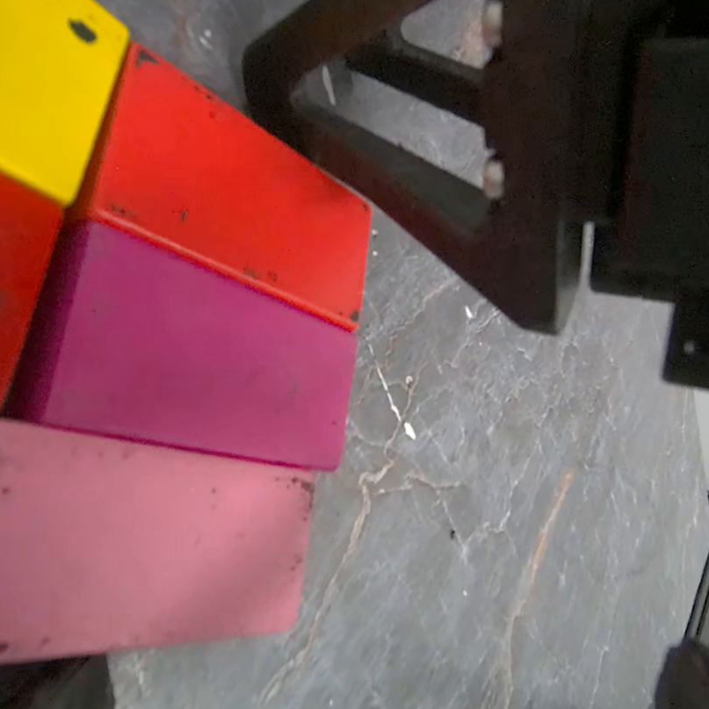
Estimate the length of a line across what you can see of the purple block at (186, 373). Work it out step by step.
Physical size ~ 2.8 cm
Endpoints: (174, 445), (205, 268)
Size in the image = sqrt((205 - 174)**2 + (445 - 268)**2) = 180 px
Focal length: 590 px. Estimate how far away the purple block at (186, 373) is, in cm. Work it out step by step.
Distance from the camera = focal length * physical size / size in the image = 590 * 2.8 / 180 = 9.2 cm
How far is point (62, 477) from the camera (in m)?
0.08
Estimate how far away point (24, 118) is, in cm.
8.1
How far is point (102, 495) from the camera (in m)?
0.09
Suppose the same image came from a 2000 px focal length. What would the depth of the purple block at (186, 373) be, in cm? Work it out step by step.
Distance from the camera = focal length * physical size / size in the image = 2000 * 2.8 / 180 = 31.1 cm
